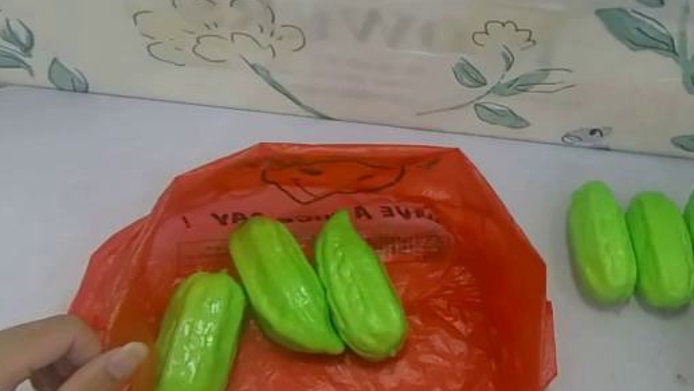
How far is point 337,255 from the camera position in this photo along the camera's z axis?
0.480 meters

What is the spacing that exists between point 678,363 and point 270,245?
315mm

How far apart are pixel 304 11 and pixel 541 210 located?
0.275 meters

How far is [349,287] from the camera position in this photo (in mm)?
462

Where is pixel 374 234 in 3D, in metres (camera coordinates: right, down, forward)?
(0.023, 0.034, 0.539)

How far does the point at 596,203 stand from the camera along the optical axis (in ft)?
1.669

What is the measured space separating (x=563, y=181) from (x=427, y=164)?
179mm

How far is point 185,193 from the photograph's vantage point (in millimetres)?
423

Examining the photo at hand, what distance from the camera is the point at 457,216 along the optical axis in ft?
1.619

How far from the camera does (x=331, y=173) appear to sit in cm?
47.1

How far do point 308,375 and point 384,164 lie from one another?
0.165m

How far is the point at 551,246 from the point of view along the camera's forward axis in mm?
532

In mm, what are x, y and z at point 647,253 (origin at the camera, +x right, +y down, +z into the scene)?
(234, 52, 485)

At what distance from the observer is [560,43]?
0.496m

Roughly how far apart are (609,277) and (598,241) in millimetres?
32

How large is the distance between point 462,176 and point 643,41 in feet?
0.633

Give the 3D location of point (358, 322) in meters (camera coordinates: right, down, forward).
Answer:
(0.009, 0.093, 0.451)

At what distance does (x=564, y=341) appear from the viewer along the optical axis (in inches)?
18.98
